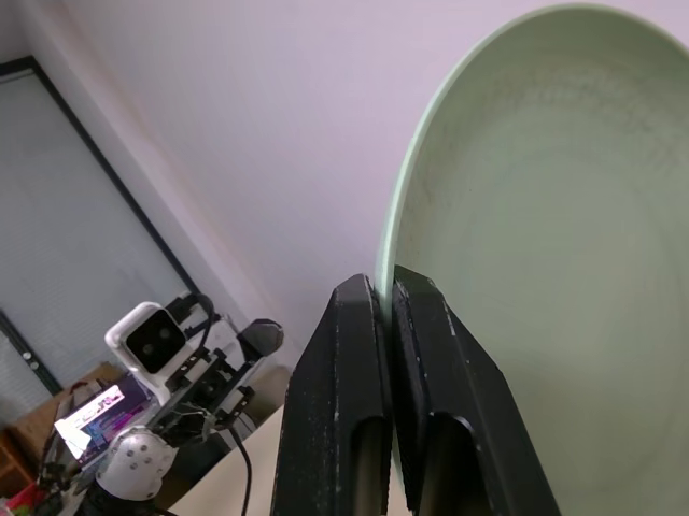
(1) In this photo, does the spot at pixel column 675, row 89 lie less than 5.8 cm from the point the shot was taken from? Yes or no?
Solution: no
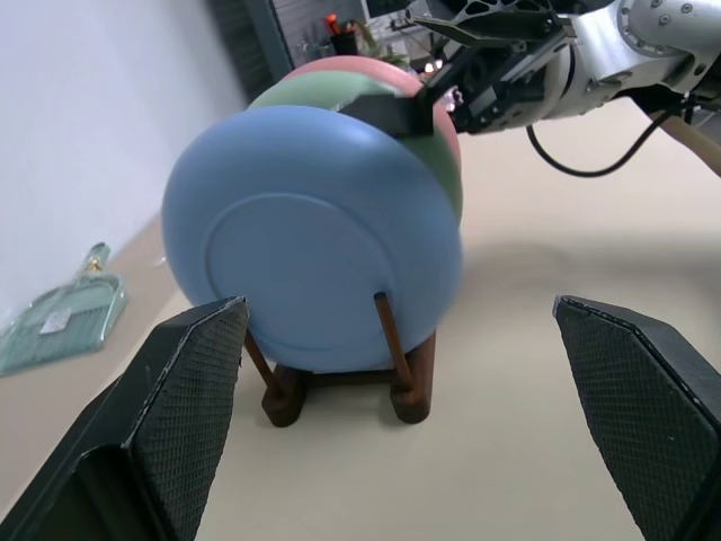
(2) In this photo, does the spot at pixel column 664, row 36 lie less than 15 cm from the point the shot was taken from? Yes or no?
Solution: no
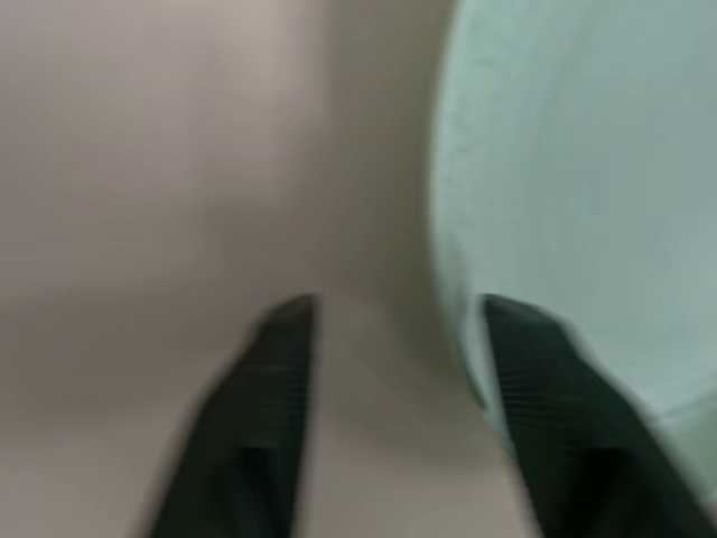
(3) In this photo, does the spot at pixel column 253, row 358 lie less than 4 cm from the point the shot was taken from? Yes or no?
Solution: no
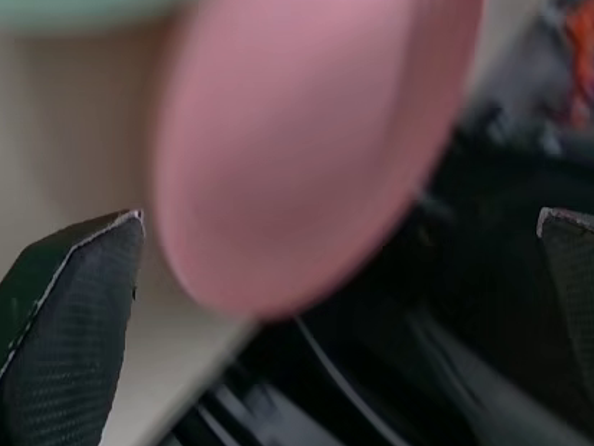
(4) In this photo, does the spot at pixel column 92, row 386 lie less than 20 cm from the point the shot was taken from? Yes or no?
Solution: yes
